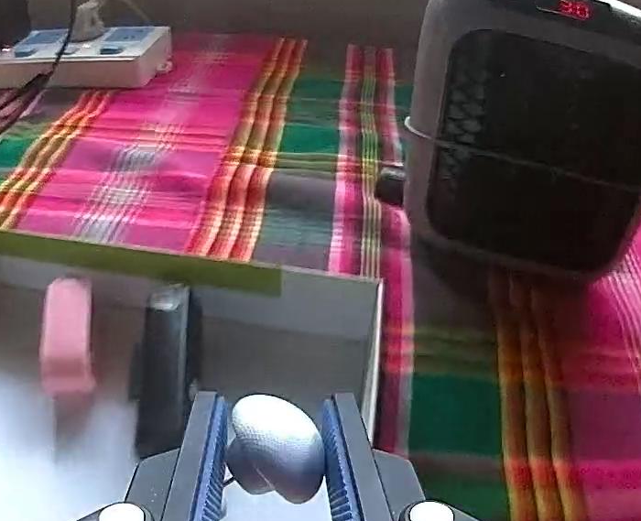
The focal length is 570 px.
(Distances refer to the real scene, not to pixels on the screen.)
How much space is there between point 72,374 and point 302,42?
38.8 centimetres

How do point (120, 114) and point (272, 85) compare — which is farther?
point (272, 85)

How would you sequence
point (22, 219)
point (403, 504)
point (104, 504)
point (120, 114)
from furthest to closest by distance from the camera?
point (120, 114)
point (22, 219)
point (104, 504)
point (403, 504)

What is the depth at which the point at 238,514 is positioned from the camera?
17.0 centimetres

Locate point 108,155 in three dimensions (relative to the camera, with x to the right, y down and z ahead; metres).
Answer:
(-0.128, -0.065, 0.323)

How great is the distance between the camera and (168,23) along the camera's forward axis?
1.805ft

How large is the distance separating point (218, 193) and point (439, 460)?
17.9cm

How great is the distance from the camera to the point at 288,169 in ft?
1.056

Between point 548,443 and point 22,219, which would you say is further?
point 22,219

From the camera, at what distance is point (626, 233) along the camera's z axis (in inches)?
8.96

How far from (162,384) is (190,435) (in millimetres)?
81

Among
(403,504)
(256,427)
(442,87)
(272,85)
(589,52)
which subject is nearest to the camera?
(403,504)

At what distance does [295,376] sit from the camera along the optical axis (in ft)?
0.697

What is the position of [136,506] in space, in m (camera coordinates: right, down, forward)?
(-0.028, 0.039, 0.079)

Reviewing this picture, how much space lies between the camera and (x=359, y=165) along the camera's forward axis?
33.1 cm

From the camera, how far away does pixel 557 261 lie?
0.803ft

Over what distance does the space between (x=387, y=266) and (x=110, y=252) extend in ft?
0.415

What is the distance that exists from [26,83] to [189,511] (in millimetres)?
386

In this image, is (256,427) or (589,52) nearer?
(256,427)

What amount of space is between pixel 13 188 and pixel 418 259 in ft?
0.762

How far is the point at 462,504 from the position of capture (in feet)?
0.585

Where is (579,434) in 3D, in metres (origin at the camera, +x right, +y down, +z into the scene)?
(0.104, 0.068, 0.201)

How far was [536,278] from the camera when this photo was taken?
265mm
